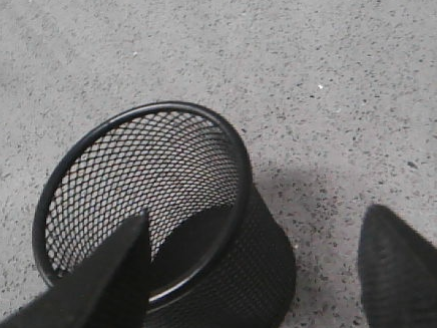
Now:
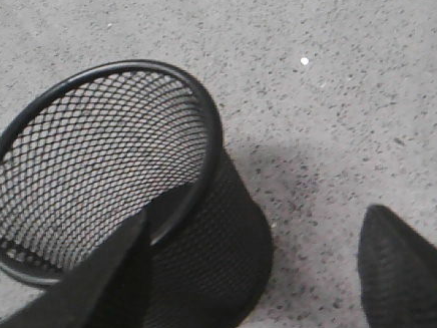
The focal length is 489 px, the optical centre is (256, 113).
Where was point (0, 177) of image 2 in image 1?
[52, 211]
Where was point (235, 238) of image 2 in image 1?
[262, 263]
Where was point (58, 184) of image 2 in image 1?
[100, 213]
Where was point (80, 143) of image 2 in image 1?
[119, 176]
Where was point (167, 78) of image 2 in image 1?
[199, 118]
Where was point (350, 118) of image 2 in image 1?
[365, 142]
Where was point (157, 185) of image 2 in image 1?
[187, 209]
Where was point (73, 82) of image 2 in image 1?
[114, 123]
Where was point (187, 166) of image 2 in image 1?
[214, 191]
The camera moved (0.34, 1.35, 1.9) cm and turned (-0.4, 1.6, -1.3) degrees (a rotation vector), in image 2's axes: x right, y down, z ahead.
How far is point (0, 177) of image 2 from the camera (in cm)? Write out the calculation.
Match in image 1: (52, 211)
Lens distortion: small
Corrected for the turn = (52, 211) rotated by (0.4, -1.6, 1.3) degrees = (34, 204)
Shift in x = 34 - 0 = 34 px
Pixels from centre = 34 - 256 = -222 px
Depth = (focal length * move right - pixels from centre * move ahead) / shift = (489 * 0.34 - (-222) * 1.9) / 34 = (166.26 - (-421.8)) / 34 = 588.06 / 34 = 17.3 cm
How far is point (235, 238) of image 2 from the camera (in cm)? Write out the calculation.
Match in image 1: (262, 263)
Lens distortion: small
Corrected for the turn = (262, 263) rotated by (0.4, -1.6, 1.3) degrees = (245, 259)
Shift in y = 259 - 238 = 21 px
Pixels from centre = 259 - 113 = 146 px
Depth = (focal length * move down - pixels from centre * move ahead) / shift = (489 * 1.35 - 146 * 1.9) / 21 = (660.15 - 277.4) / 21 = 382.75 / 21 = 18.2 cm
